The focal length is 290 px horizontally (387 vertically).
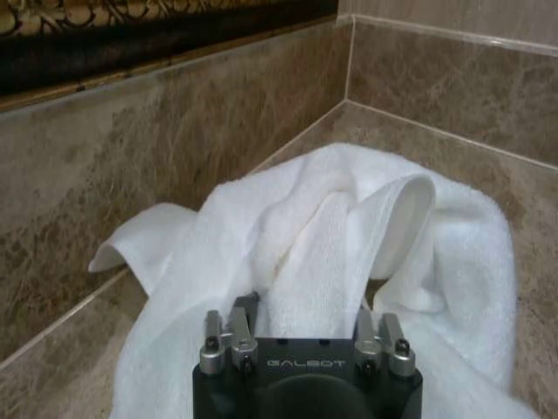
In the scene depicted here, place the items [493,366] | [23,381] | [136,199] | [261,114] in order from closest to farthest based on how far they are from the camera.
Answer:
[493,366], [23,381], [136,199], [261,114]

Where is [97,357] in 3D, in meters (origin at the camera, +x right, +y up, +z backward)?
(-0.133, -0.078, -0.202)

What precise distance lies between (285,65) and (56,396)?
333 millimetres

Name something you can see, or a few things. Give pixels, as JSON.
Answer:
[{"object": "towel", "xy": [331, 236]}]

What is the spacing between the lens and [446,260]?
17.8cm

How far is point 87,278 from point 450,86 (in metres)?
0.526

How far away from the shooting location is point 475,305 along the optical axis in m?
0.168

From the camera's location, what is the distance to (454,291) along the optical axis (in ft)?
0.570

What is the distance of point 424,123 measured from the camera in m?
0.497

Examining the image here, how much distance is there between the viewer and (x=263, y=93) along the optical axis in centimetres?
35.0

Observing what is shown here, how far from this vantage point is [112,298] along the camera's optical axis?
0.229 meters

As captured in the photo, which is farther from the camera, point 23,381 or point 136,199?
point 136,199

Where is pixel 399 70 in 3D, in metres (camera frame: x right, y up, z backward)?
(0.204, 0.185, -0.494)

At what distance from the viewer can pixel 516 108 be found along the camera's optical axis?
1.395ft

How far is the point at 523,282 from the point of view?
0.259m

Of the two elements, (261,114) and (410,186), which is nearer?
(410,186)

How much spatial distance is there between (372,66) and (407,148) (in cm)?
15.7

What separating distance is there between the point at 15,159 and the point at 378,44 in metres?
0.505
